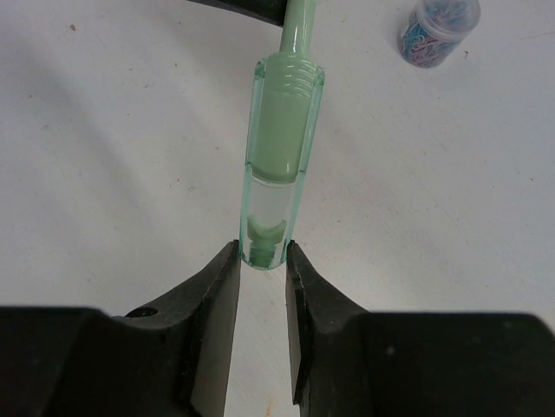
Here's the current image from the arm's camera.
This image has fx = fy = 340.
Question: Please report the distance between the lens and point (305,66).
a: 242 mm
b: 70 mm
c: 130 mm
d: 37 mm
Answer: c

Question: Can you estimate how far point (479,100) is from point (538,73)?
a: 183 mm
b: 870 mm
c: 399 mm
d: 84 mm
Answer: d

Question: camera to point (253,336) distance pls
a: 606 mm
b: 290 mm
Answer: b

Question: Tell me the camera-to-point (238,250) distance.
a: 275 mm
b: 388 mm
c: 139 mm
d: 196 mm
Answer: c

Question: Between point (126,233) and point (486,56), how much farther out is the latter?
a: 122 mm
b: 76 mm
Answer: b

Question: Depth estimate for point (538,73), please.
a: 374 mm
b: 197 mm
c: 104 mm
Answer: a

